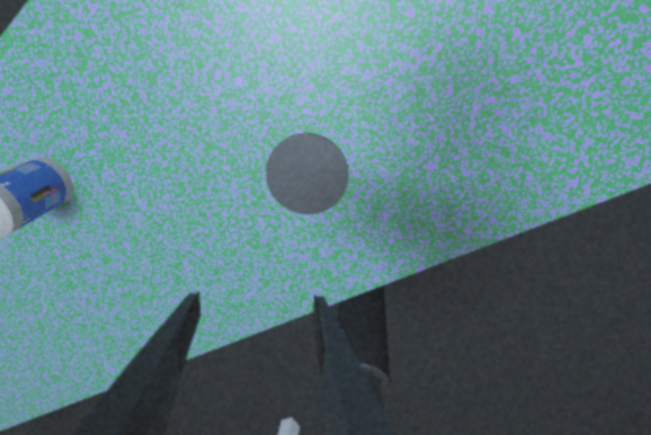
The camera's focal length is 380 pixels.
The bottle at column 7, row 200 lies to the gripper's left.
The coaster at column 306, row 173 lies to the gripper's right.
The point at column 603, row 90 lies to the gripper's right.
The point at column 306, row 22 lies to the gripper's right.
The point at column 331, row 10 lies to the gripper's right.
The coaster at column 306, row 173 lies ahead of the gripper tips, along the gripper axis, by 11.4 in.
